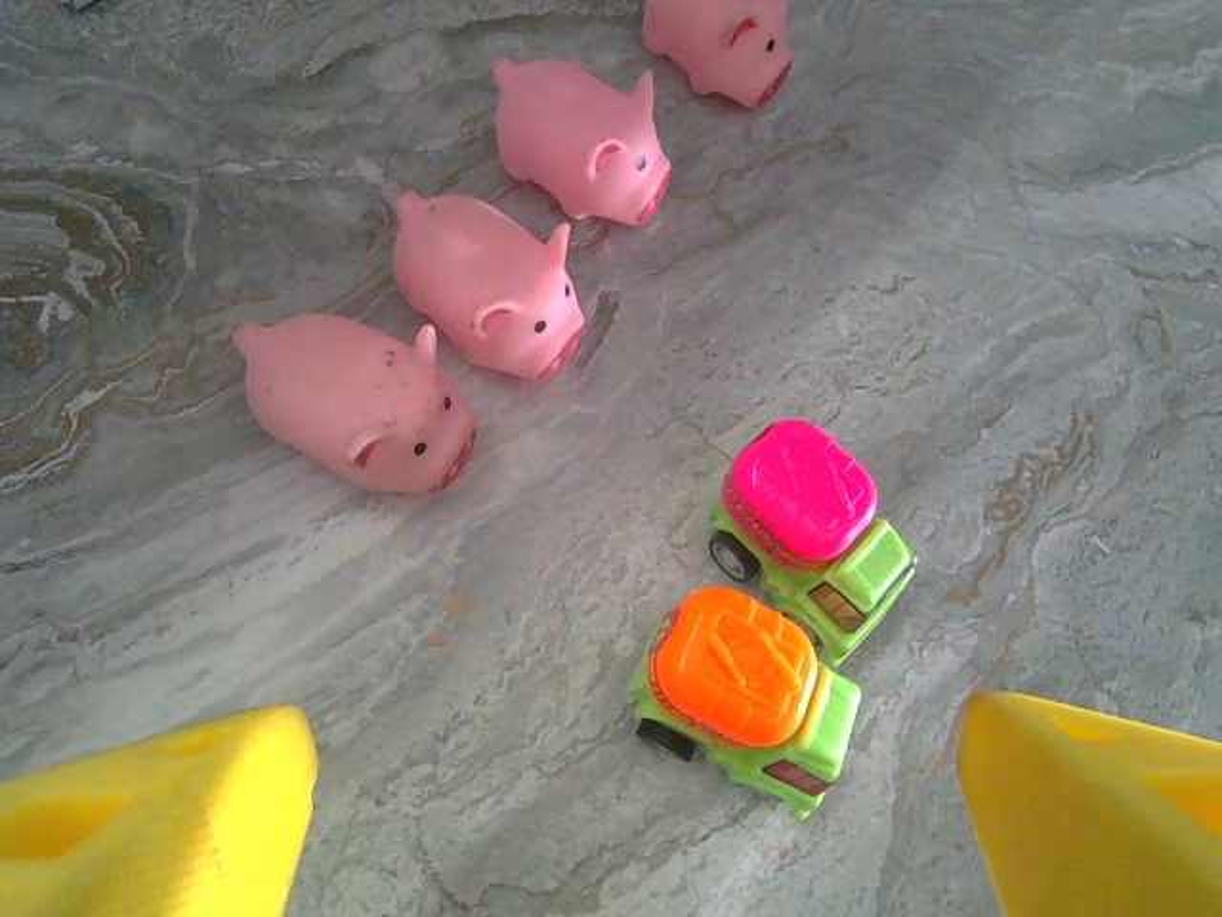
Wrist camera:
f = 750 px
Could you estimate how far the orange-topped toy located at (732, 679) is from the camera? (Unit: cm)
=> The depth is 13 centimeters.
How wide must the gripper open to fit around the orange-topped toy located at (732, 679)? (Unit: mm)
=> Close to 42 millimeters.
